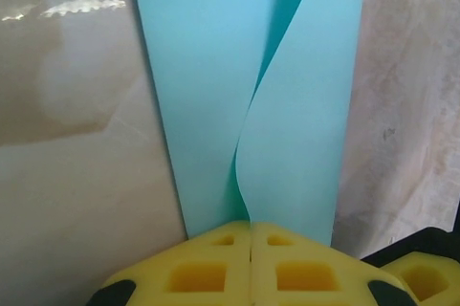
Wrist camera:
From the tips of the fingers, how far forward along the approach axis is the teal paper at pixel (236, 61) (centimeters)?
0.7cm
Looking through the wrist camera, do I go up or down to face the teal paper at pixel (236, 61) head-on?
Options: down | up
up
How far apart sideways are the gripper tips and the teal paper at pixel (236, 61), and in what direction (centimeters)?
0.3cm to the left
